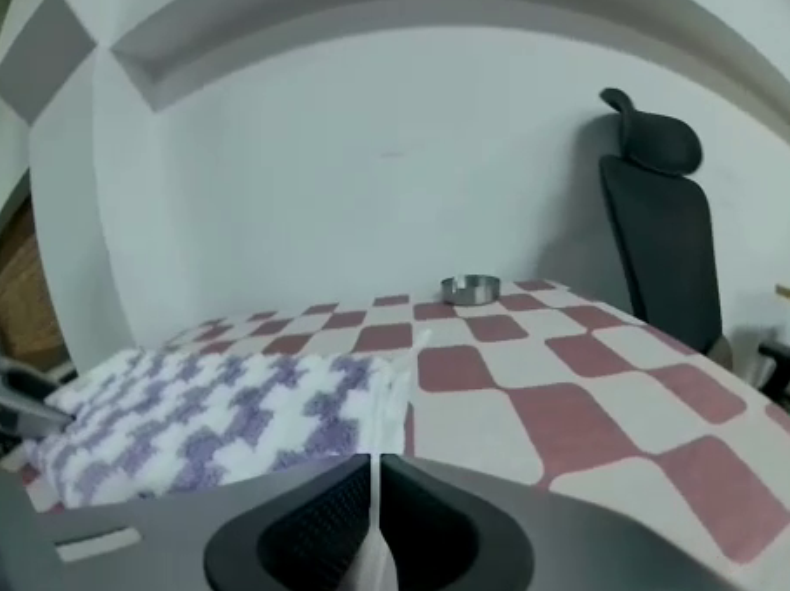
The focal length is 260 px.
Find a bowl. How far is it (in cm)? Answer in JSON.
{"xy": [470, 291], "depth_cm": 39.4}
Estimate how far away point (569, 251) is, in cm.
49.6
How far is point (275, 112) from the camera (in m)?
0.449
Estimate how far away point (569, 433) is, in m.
0.138
